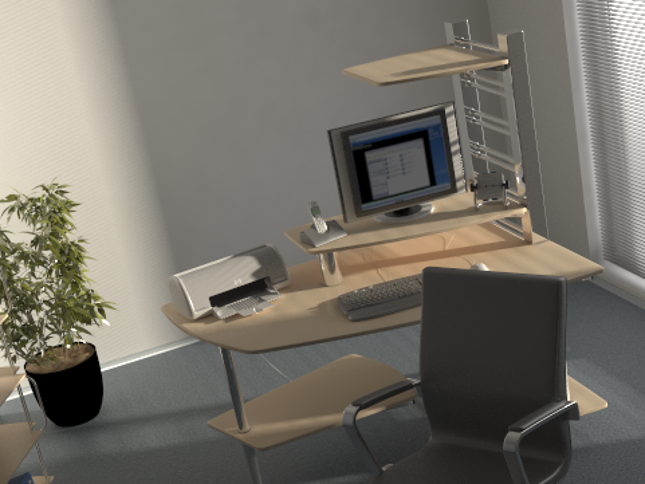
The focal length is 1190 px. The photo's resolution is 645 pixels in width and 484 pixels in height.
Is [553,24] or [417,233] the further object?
[553,24]

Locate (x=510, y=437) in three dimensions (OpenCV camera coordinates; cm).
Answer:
(51, 53, 318)

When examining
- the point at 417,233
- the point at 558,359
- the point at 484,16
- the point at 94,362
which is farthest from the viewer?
the point at 484,16

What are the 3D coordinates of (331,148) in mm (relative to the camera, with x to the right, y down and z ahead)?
(38, -358, 4572)

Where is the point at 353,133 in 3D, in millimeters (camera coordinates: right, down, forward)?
(120, -414, 4558)

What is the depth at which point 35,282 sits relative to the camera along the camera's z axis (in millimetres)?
5943

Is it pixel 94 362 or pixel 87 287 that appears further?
pixel 87 287

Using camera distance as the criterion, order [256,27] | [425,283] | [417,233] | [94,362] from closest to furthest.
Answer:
[425,283] → [417,233] → [94,362] → [256,27]

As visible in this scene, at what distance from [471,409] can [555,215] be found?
9.24 ft

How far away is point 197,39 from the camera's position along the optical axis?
591 cm

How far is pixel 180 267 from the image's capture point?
6.17 m

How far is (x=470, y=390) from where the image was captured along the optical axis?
363 cm

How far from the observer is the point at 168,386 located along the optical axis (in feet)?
19.1

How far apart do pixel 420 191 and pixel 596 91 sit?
1.47 meters

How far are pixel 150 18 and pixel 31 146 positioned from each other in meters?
0.83

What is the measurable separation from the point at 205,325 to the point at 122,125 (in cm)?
174

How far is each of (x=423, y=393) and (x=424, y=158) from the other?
48.0 inches

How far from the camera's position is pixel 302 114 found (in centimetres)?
618

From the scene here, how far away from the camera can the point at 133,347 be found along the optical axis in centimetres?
620

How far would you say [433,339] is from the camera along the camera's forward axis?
3703 mm

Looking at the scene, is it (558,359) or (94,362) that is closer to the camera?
(558,359)

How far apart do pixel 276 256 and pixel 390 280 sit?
1.56ft

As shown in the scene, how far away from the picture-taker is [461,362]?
3.64 meters
